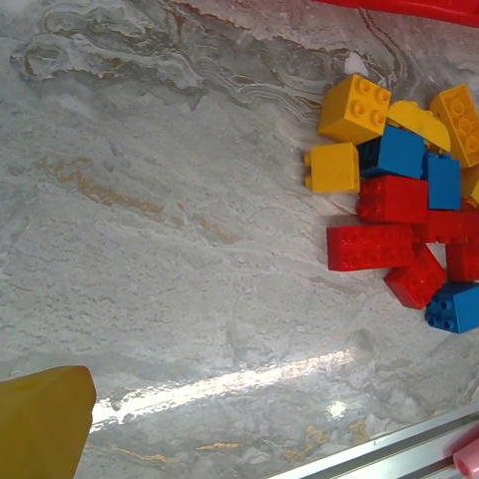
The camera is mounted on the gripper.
### What two moves in the plane perpendicular to the gripper's axis would put the TCP in line with the orange-yellow brick at column 333, row 164?
A: left: 3 centimeters, up: 0 centimeters
B: right: 3 centimeters, up: 0 centimeters
B

### What two moves in the plane perpendicular to the gripper's axis would put the TCP in line with the yellow brick at column 355, row 104?
A: right: 4 centimeters, down: 4 centimeters
B: right: 4 centimeters, up: 4 centimeters
C: left: 4 centimeters, up: 4 centimeters
D: left: 4 centimeters, down: 4 centimeters
B

### Exercise: find the lateral displacement from the fingertips to the blue brick at column 458, row 308.
A: left: 13 centimeters
B: right: 13 centimeters
B

### I need the approach-axis distance from the fingertips to the orange-yellow brick at column 333, row 164.
A: 63 centimeters
B: 19 centimeters
C: 115 centimeters
D: 35 centimeters
B

